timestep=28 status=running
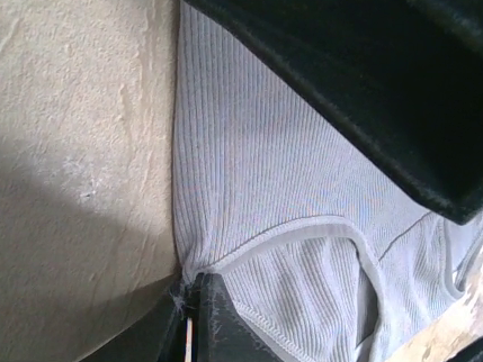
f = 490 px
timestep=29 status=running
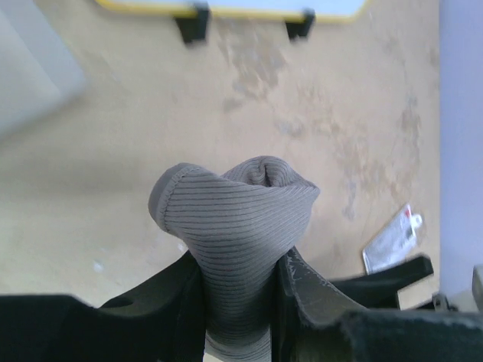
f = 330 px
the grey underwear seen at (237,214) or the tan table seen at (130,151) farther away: the tan table
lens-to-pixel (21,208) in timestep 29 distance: 234 mm
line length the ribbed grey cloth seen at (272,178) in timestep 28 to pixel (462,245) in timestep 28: 202 mm
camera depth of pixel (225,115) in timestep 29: 338 mm
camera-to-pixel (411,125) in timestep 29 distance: 599 mm
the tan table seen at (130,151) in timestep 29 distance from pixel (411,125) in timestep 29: 530 mm
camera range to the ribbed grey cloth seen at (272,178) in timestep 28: 163 mm
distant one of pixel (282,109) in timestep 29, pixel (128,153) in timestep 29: pixel (282,109) in timestep 29
